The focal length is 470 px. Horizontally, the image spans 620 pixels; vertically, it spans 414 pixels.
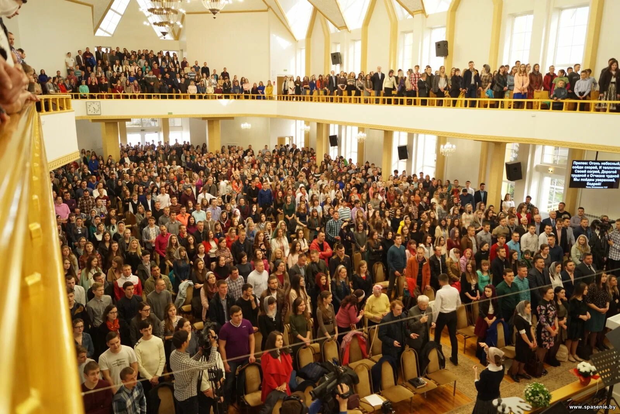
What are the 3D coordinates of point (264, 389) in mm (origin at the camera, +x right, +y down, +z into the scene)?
(-509, 2058, 5316)

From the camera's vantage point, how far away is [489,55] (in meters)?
16.3

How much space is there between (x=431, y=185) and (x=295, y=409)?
11.4 metres

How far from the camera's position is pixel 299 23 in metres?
26.3

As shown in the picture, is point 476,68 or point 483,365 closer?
point 483,365

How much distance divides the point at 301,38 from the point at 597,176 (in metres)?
19.7

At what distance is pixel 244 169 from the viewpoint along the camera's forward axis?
647 inches

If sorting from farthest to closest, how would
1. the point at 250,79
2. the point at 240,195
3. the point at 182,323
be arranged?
the point at 250,79 → the point at 240,195 → the point at 182,323

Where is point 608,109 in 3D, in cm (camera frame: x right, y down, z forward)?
(639, -208, 1009)

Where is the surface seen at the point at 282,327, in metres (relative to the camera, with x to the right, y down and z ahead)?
(-0.36, 1.59, 6.21)

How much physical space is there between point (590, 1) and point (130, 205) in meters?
13.3

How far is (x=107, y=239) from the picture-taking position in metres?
7.65

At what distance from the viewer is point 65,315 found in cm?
62

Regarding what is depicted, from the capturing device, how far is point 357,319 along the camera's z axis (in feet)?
21.4

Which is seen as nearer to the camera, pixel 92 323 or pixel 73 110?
pixel 92 323

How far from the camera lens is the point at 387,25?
20.6 meters

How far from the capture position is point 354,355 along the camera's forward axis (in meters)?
6.30

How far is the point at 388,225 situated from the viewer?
992 cm

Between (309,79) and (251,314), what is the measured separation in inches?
713

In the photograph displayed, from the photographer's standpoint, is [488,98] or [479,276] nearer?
[479,276]

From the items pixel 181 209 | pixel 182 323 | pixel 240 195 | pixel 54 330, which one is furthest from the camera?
pixel 240 195

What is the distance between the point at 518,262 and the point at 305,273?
11.4 ft

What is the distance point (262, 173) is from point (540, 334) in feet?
35.6
